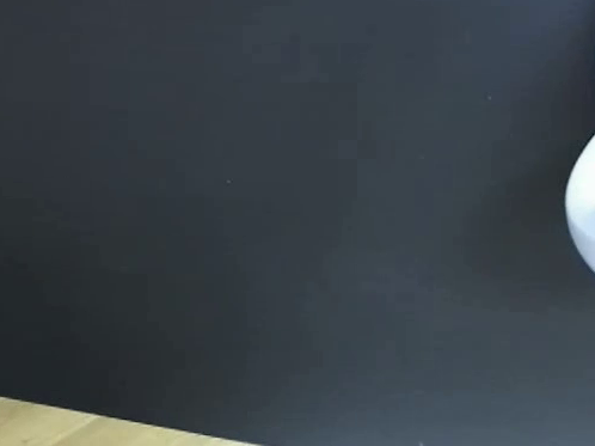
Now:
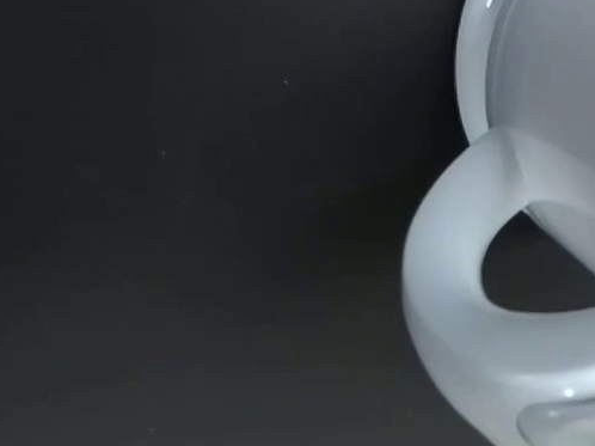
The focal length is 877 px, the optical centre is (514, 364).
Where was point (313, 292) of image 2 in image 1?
[521, 234]
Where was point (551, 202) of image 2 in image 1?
out of view
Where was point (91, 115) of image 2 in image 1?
[374, 134]
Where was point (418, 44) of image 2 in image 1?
[573, 51]
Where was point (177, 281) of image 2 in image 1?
[433, 235]
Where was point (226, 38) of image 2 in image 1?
[448, 71]
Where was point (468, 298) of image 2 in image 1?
out of view
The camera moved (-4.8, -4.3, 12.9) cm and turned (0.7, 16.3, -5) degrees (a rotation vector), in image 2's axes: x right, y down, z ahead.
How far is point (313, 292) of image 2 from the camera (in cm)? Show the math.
Match in image 1: (521, 234)
Lens distortion: small
Without the rotation = (521, 234) rotated by (-0.7, -16.3, 5) degrees = (277, 230)
Parallax in y = 230 - 292 = -62 px
Pixels from centre = 230 - 364 = -134 px
Depth = (focal length * move down - pixels from centre * move ahead) / parallax = (877 * (-4.3) - (-134) * 12.9) / (-62) = (-3771.1 - (-1728.6)) / (-62) = -2042.5 / (-62) = 32.9 cm
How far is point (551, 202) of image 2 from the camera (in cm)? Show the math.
Match in image 1: out of view, so can't triangulate
Estimated depth ≈ 26.0 cm
